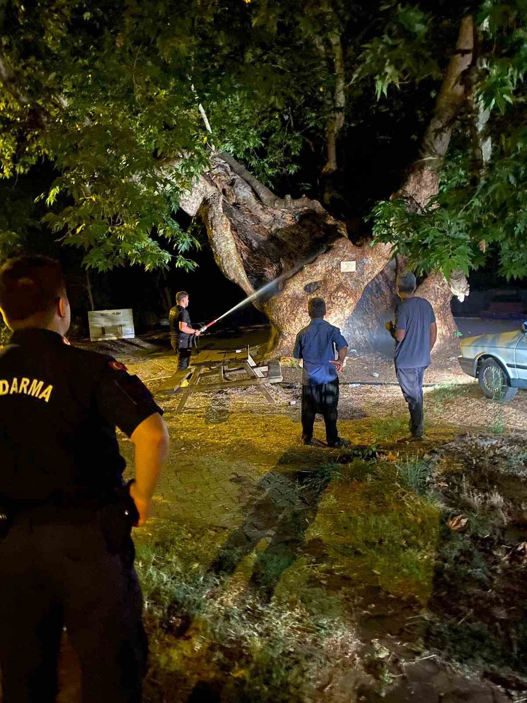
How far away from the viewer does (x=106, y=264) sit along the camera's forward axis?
10.6 metres

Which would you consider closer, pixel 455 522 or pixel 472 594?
pixel 472 594

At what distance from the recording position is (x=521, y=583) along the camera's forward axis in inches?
142

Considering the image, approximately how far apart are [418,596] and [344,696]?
95 cm

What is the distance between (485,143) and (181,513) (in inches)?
260

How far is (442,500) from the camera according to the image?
4.70 meters

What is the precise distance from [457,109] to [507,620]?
8206 mm

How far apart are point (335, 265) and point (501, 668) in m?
10.1

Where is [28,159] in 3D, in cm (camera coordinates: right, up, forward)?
(-428, 349, 1054)

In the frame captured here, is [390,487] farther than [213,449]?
No

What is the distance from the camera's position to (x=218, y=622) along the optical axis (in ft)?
11.0

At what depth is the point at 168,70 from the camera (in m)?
8.27

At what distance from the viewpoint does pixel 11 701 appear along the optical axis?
2086 mm

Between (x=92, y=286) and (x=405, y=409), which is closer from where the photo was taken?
(x=405, y=409)

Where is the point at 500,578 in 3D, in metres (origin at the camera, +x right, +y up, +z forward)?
(1.50, -1.44, 3.65)

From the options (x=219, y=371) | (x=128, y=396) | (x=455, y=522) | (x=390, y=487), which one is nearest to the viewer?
(x=128, y=396)

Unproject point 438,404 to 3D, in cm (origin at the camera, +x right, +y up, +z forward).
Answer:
(261, -79, 861)

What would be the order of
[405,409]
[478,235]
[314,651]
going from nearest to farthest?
[314,651]
[478,235]
[405,409]

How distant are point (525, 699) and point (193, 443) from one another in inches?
197

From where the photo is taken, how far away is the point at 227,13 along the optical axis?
8703 millimetres

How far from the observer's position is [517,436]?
640cm

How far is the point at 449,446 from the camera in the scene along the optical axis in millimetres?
6066

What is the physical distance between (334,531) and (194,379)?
6031 mm
